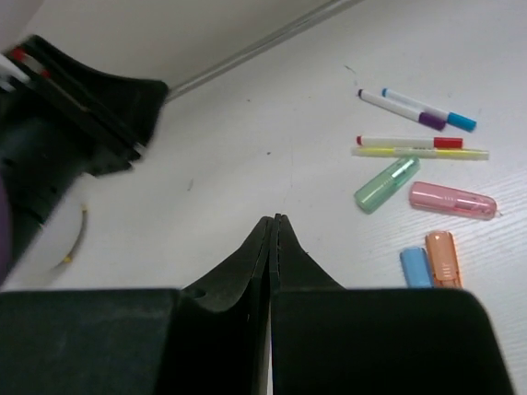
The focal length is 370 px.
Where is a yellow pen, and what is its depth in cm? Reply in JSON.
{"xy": [422, 153], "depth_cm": 41.8}
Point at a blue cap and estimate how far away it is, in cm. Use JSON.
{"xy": [414, 259], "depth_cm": 36.9}
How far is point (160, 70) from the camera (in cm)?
66.4
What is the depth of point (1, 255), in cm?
18.5
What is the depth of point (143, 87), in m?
0.291
